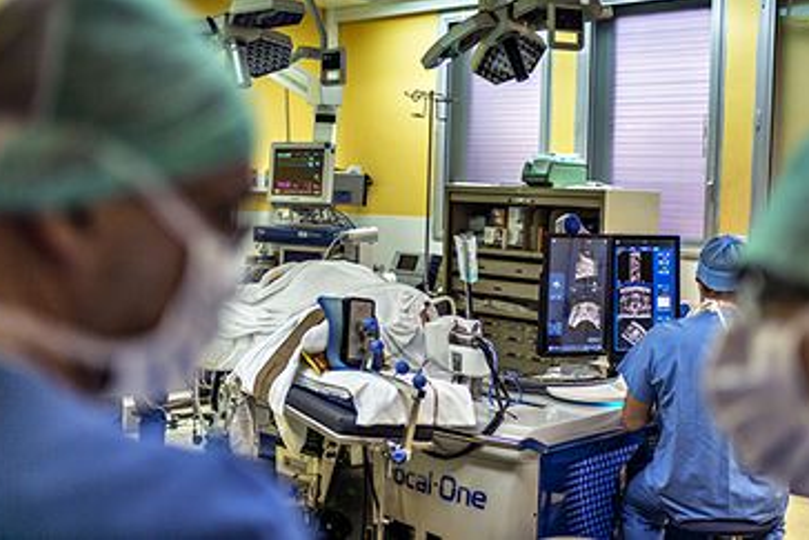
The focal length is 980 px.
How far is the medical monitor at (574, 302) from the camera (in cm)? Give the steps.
Opposite edges: (576, 234), (571, 356)
Real span ~ 40.6 cm
Span in pixels = sqrt((576 - 571)**2 + (356 - 234)**2) = 122 px
Distance = focal length * real span / span in pixels = 980 * 40.6 / 122 = 326.1 cm
